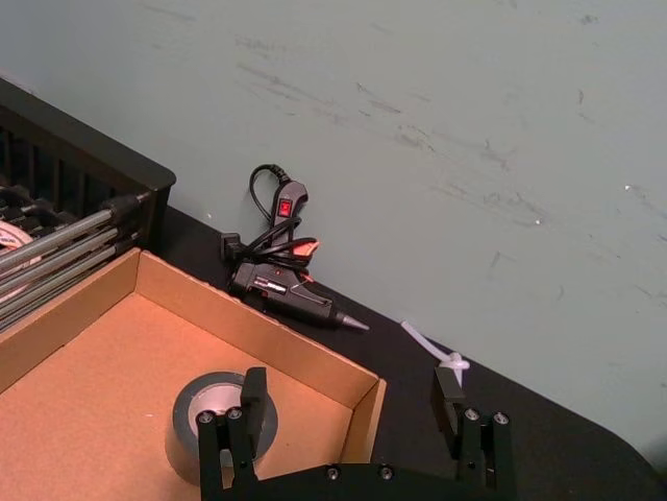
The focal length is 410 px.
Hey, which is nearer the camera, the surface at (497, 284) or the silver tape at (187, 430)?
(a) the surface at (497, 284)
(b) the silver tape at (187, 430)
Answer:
b
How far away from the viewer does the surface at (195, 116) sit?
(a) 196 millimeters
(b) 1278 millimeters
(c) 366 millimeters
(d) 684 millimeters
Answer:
c
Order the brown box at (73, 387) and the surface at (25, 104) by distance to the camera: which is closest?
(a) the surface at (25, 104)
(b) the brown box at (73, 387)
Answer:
b
